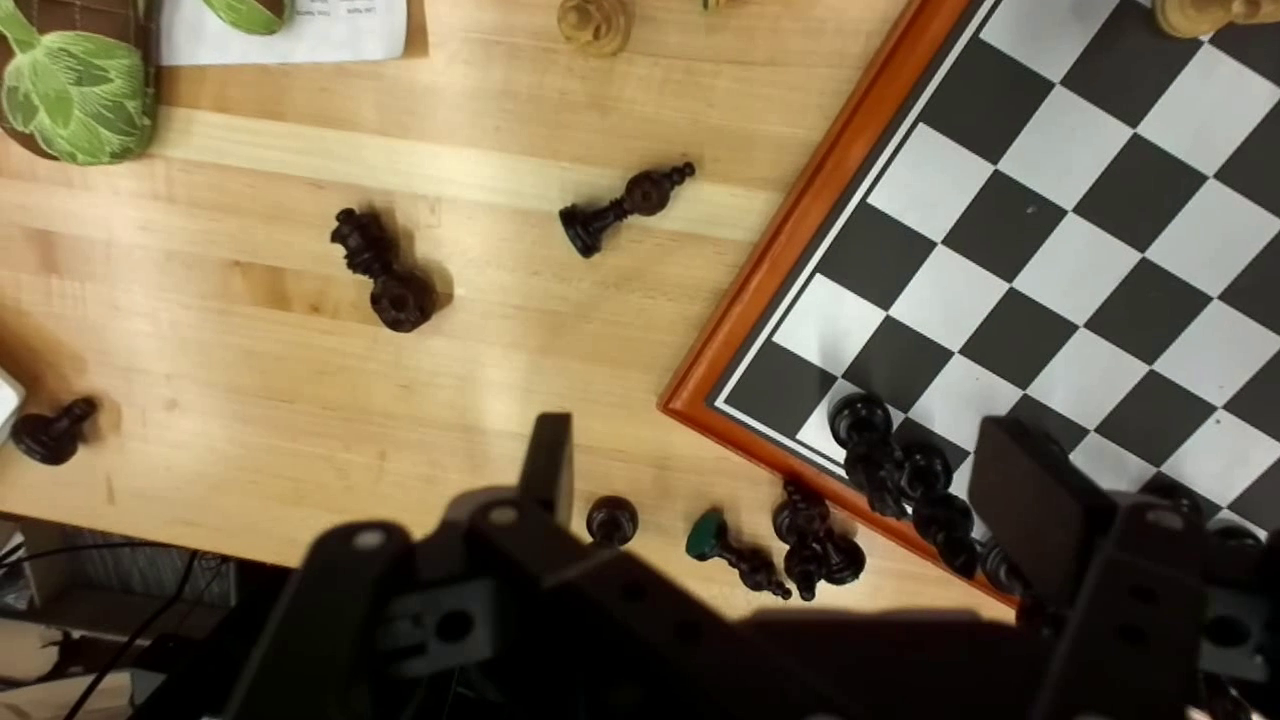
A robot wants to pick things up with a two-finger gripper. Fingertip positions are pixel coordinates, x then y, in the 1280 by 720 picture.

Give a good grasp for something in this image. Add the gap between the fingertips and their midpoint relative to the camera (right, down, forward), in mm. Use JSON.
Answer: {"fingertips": [[359, 283], [421, 244]], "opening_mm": 44, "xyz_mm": [-133, -51, 389]}

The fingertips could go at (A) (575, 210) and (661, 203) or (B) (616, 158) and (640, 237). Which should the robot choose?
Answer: B

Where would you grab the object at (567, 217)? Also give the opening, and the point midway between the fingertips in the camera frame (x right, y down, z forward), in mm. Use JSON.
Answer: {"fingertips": [[615, 158], [650, 238]], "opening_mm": 42, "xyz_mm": [-4, -80, 360]}

